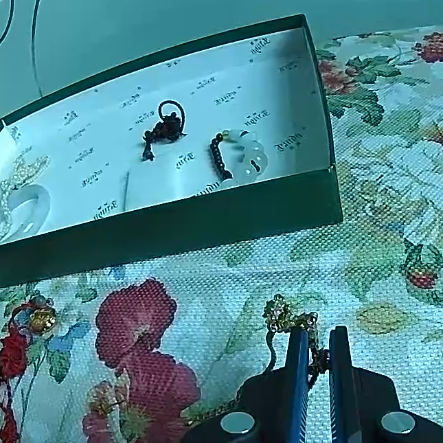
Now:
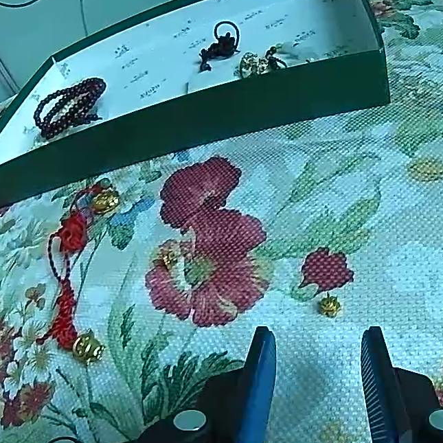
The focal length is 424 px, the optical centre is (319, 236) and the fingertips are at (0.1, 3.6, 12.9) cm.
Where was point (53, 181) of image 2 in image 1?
out of view
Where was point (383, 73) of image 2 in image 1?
[333, 191]
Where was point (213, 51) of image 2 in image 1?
[157, 133]
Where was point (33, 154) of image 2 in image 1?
out of view
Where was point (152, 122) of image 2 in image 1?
[85, 239]
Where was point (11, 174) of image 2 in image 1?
out of view
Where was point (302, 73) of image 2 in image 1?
[241, 196]
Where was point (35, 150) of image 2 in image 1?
out of view
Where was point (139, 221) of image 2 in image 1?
[74, 351]
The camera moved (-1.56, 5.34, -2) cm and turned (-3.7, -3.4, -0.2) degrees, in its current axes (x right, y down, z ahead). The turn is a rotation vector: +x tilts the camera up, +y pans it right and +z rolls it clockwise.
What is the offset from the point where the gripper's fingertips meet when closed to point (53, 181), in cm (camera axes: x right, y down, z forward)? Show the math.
Match in image 1: out of view, so can't triangulate
Depth by eye ≈ 25.0 cm
Right of the camera ≈ -18.5 cm
Down from the camera ≈ -3.8 cm
From the fingertips = (right, down, depth) - fingertips = (-18.5, -3.8, 25.0) - (0.1, 3.6, 12.9) = (-18.6, -7.4, 12.1) cm
Between the fingers? no
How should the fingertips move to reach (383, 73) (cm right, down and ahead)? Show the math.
Match in image 1: (333, 191)
Lens distortion: too large to triangulate
Depth by eye ≈ 20.8 cm
Right of the camera ≈ 3.3 cm
Down from the camera ≈ -8.5 cm
From the fingertips = (right, down, depth) - fingertips = (3.3, -8.5, 20.8) - (0.1, 3.6, 12.9) = (3.2, -12.1, 7.9) cm
Between the fingers? no
